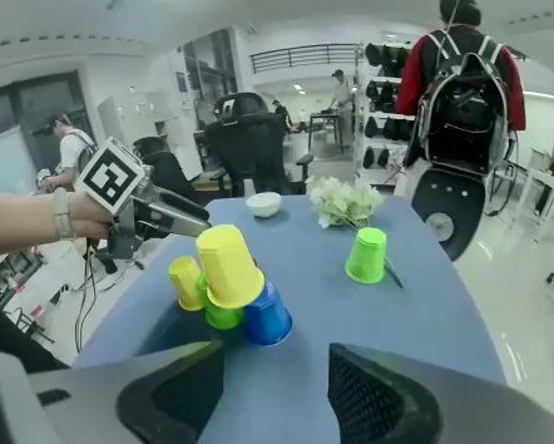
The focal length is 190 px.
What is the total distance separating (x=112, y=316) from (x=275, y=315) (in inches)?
14.08

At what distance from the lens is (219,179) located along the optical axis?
4.964 ft

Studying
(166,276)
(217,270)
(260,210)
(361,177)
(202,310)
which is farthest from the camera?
(361,177)

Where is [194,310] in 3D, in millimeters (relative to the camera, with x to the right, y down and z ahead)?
(-145, 150, 289)

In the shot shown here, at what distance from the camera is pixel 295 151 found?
3.728 m

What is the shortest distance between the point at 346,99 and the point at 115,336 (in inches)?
173.42

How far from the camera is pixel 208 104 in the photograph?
4.162 m

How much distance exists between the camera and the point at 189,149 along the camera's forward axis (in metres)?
3.405

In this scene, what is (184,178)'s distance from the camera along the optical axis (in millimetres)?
1239

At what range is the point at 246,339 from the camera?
237 mm

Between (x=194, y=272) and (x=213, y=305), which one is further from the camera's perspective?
(x=194, y=272)

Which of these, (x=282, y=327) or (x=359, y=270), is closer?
(x=282, y=327)

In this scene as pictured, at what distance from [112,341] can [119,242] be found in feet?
0.673

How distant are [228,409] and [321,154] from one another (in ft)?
13.261

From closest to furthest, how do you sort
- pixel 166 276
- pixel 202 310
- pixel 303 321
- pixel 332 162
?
pixel 303 321, pixel 202 310, pixel 166 276, pixel 332 162

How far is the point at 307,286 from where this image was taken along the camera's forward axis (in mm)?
314

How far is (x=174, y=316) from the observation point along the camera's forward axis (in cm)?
28.2

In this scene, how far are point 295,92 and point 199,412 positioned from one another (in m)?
4.844

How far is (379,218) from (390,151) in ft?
7.073

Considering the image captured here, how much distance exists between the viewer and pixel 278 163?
3.781 ft

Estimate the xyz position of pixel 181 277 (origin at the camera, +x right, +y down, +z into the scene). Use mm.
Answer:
(-151, 84, 267)

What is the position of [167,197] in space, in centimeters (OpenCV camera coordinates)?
(-18.0, -4.5, 28.9)

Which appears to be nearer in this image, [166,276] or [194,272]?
[194,272]
